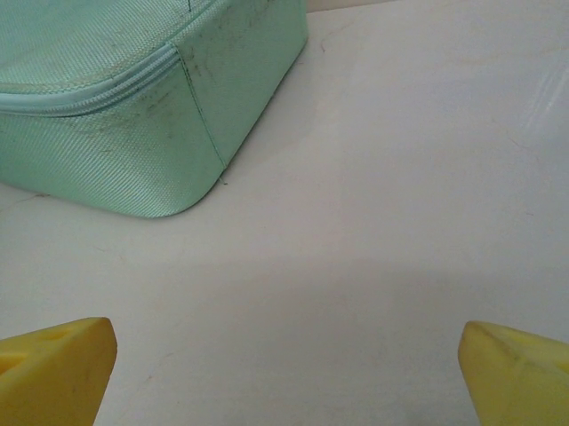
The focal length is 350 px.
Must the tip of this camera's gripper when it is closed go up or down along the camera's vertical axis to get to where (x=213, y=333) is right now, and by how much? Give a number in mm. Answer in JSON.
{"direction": "down", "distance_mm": 22}

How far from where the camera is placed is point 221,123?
0.210 meters

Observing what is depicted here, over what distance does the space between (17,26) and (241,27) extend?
123mm

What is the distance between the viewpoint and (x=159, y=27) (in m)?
0.164

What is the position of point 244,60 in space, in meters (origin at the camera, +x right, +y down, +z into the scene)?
(-0.024, -0.097, 0.220)

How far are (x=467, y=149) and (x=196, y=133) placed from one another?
161 mm

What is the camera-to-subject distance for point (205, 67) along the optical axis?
186 millimetres

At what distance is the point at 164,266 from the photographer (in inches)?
7.44

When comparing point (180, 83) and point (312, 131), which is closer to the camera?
point (180, 83)

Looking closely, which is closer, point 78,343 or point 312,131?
point 78,343

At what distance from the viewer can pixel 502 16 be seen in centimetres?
30.3

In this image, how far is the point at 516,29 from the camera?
28.5 centimetres

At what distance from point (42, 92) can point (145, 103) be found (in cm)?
4.1

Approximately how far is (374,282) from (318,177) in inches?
2.99

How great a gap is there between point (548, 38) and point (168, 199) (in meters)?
0.310

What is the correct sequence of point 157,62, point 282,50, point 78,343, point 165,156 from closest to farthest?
point 78,343 → point 157,62 → point 165,156 → point 282,50

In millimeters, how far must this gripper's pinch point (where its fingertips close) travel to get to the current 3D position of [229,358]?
72

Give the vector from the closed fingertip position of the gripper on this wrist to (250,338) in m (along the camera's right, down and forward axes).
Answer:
(-0.016, 0.023, 0.064)

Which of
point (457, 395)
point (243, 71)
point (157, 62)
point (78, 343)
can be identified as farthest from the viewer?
point (243, 71)

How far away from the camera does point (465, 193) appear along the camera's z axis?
0.627 ft

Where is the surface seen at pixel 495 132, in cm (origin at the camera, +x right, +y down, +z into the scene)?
(13.3, -5.0, 21.6)

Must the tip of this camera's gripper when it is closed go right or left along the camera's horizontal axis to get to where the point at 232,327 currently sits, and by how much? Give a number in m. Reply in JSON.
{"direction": "left", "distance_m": 0.025}

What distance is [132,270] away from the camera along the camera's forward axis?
19.1cm

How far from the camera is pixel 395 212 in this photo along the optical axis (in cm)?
19.0

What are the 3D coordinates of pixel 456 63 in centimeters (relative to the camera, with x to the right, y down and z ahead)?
(13.5, -11.6, 26.8)

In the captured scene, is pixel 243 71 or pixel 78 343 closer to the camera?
pixel 78 343

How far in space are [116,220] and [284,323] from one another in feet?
0.414
